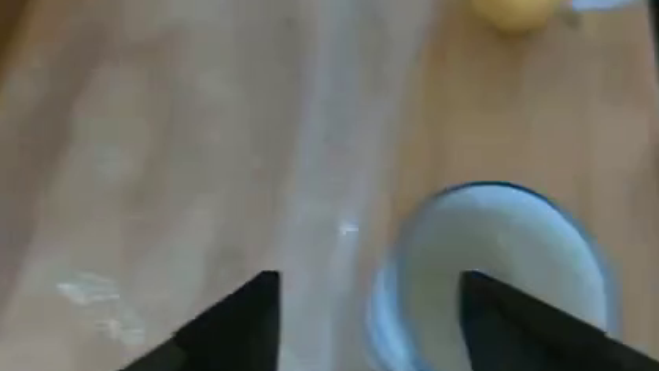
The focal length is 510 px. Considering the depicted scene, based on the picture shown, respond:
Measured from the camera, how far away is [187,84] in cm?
30.9

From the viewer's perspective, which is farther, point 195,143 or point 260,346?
point 195,143

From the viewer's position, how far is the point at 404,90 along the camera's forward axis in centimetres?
33.1

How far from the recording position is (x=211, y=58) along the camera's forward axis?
1.046 feet

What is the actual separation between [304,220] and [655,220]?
223 mm

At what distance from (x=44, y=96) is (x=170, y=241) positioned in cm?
11.5

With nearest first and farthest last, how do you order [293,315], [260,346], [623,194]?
[260,346] < [293,315] < [623,194]

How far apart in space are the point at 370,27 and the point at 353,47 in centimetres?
2.1

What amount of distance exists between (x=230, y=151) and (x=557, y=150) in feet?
0.68

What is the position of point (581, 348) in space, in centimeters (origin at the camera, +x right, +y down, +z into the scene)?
(3.5, 2.3, 7.0)

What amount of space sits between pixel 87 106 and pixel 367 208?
0.17 m

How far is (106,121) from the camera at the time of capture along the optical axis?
292 millimetres

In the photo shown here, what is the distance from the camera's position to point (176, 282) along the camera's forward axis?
0.27 meters

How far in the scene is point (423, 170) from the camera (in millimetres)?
311

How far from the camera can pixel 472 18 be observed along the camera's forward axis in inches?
14.28

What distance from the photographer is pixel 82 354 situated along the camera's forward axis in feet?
0.80

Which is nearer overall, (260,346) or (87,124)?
(260,346)

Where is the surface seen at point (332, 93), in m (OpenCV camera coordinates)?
(0.002, -0.057, 0.322)

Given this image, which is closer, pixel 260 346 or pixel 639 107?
pixel 260 346

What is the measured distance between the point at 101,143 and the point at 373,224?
161 mm

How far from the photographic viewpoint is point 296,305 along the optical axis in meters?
0.27

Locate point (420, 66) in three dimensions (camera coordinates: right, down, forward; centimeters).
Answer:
(6.0, -7.8, 34.0)

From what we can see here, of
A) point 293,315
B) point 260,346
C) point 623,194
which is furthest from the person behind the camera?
point 623,194
